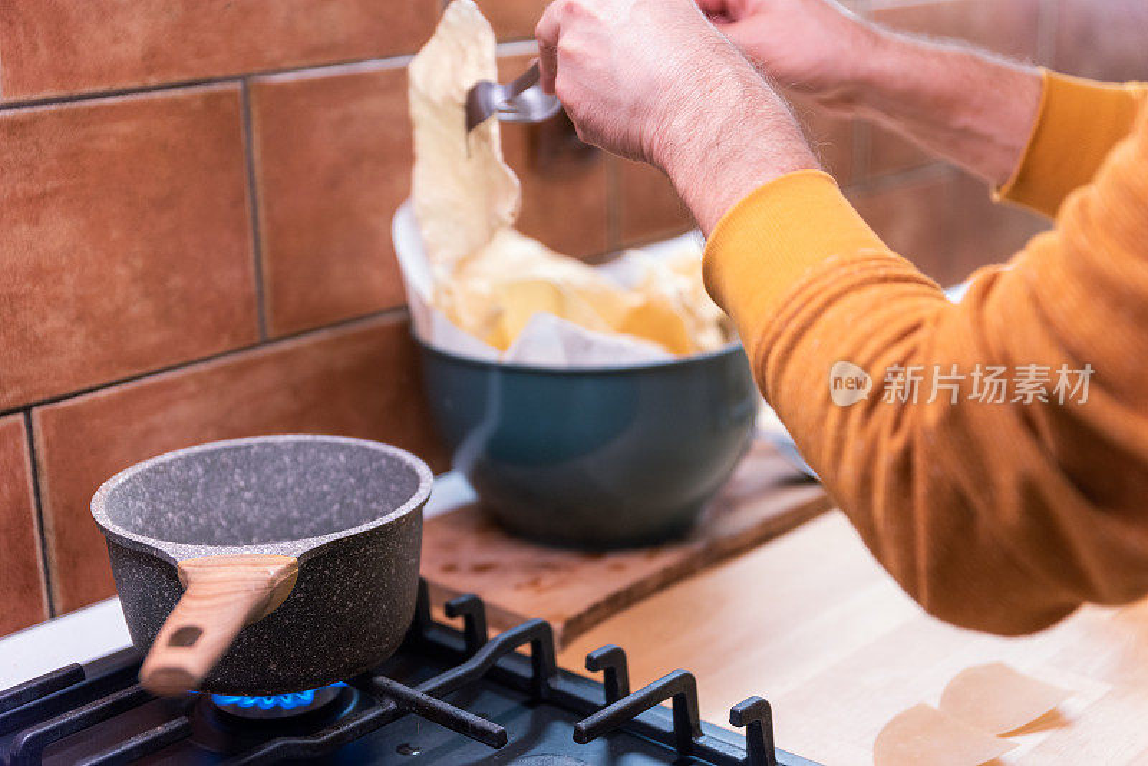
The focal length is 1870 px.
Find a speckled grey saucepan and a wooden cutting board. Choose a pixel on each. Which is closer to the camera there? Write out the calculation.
Speckled grey saucepan: pixel (264, 561), depth ≈ 99.7 cm
Wooden cutting board: pixel (614, 571), depth ≈ 132.8 cm
Depths: 99.7 < 132.8
Closer to the camera: speckled grey saucepan
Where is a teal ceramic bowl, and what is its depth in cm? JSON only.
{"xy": [596, 441], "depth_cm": 129.6}
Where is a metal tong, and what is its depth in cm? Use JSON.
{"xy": [510, 101], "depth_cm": 125.3}
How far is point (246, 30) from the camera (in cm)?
129.5
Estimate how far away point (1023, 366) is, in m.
0.891
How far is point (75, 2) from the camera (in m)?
1.195
